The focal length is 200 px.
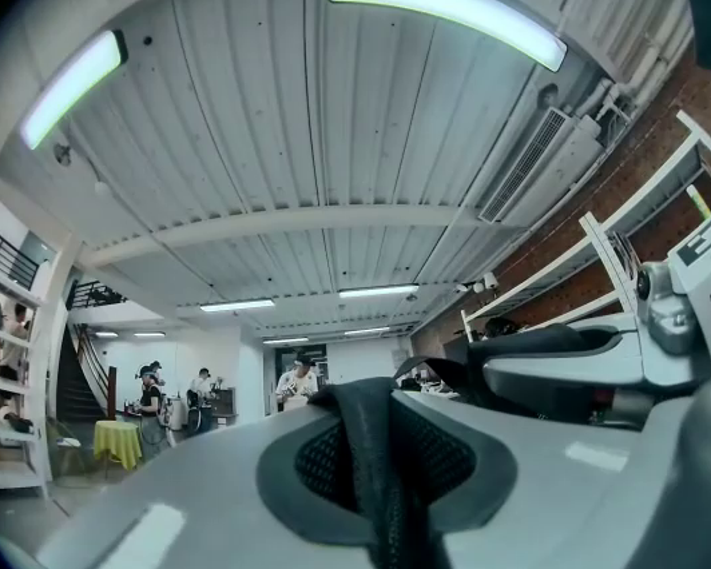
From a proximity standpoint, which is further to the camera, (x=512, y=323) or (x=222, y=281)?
(x=222, y=281)

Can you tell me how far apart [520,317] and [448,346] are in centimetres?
155.8

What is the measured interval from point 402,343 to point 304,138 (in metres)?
4.861

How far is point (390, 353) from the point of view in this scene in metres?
4.936

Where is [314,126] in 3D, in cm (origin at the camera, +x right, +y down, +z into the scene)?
(-31.2, -113.2, 124.4)

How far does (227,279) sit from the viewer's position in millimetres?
2971

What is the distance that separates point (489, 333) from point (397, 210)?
6.112ft

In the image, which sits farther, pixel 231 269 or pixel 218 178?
pixel 231 269

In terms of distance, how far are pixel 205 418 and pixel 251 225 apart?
12.629 feet

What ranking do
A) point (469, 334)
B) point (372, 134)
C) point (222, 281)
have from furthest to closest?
point (222, 281), point (469, 334), point (372, 134)

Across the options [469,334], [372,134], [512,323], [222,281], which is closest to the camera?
[372,134]

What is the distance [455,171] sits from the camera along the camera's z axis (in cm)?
163.3

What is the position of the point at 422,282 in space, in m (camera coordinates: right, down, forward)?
(1.325, -0.046, 3.822)

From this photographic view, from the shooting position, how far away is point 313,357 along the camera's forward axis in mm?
4815

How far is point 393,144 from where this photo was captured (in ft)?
4.644

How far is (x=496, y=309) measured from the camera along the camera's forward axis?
2.126 metres

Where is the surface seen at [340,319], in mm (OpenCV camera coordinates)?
(-404, 912, 5151)

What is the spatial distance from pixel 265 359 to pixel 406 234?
4684 mm

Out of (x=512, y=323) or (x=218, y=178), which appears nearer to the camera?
(x=218, y=178)

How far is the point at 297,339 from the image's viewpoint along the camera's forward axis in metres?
4.818

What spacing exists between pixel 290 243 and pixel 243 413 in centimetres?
394.2

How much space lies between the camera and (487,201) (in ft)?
6.250

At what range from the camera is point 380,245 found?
2.636 meters
